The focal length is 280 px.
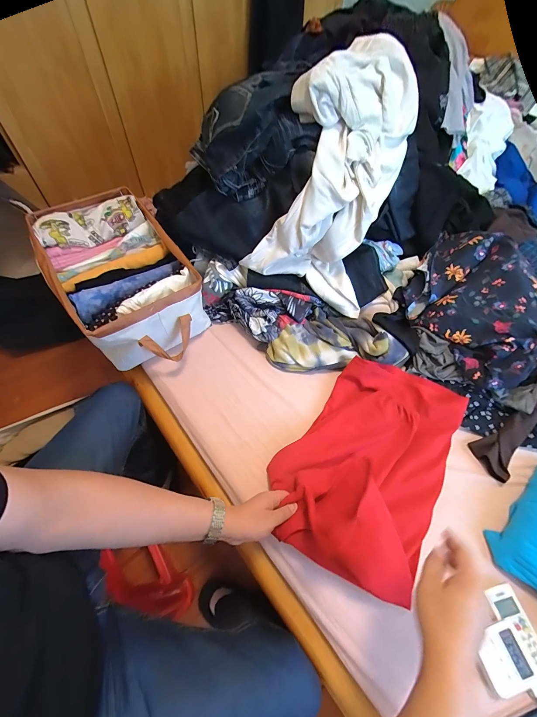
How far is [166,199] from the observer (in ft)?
2.666

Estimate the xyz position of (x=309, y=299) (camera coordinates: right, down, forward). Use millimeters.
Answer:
(111, -159, 759)

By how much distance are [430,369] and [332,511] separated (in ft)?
1.514

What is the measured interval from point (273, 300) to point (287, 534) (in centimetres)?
53.3

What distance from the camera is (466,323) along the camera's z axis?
69.0 centimetres

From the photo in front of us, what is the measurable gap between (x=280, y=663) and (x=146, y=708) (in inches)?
7.68

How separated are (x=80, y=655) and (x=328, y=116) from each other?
93.7cm

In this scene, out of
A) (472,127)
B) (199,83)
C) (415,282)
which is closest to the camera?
(415,282)

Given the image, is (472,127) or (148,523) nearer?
(148,523)

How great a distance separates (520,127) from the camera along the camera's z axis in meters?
1.081

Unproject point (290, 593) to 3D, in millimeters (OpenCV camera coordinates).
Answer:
(39, 415, 493)

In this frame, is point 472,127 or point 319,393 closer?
point 319,393

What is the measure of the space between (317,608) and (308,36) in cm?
119.6

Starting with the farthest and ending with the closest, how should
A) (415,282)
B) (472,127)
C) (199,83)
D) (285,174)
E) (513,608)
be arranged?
(199,83), (472,127), (415,282), (285,174), (513,608)

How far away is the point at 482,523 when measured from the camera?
56.7cm

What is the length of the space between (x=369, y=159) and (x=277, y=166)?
0.686ft

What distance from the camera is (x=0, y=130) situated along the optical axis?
1.370 meters

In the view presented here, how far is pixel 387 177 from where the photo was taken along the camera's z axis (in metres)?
0.668

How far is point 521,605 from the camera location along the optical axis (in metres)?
0.483

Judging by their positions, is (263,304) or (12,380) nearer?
(263,304)

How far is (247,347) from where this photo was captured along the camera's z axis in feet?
2.512

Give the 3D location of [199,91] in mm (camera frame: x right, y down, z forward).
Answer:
(-335, -1298, 1360)

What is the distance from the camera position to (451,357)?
2.301 ft
